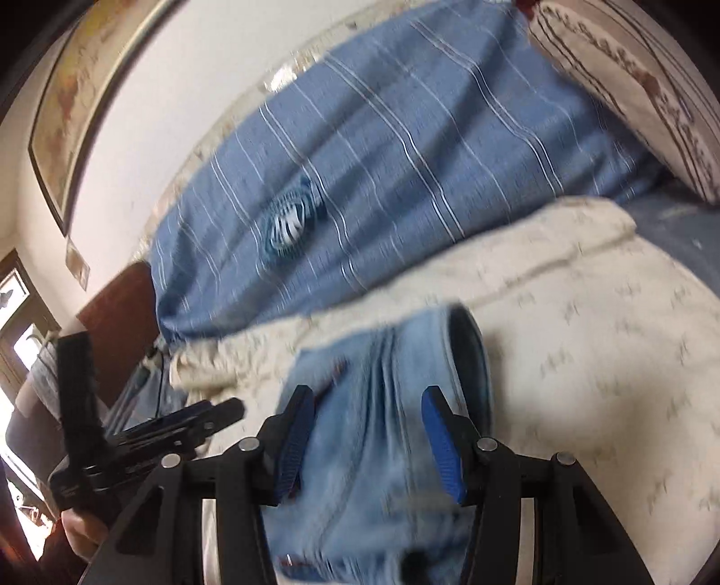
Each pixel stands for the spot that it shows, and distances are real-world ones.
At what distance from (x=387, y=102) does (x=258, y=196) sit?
10.92 inches

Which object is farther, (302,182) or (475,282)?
(302,182)

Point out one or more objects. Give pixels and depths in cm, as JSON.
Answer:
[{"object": "jeans", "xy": [386, 361], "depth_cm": 17.2}]

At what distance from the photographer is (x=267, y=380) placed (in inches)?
17.68

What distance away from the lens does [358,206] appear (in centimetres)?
38.8

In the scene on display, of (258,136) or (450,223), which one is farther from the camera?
(258,136)

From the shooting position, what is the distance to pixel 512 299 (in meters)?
0.23

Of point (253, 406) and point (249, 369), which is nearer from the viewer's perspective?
point (253, 406)

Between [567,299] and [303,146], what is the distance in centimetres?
42.7

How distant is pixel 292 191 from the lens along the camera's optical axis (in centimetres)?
42.3

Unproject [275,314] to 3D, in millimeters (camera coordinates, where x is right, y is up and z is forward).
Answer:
(-165, 4, 491)

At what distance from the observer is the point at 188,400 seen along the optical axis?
47.7 cm

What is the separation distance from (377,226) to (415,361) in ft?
0.89

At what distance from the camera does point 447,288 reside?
304mm

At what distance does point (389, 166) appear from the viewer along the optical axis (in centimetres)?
35.2

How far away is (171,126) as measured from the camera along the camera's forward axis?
0.57 meters

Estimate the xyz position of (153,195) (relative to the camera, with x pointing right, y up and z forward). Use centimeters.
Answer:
(-79.4, 45.6, 73.3)

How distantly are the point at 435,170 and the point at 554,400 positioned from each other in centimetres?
31.5
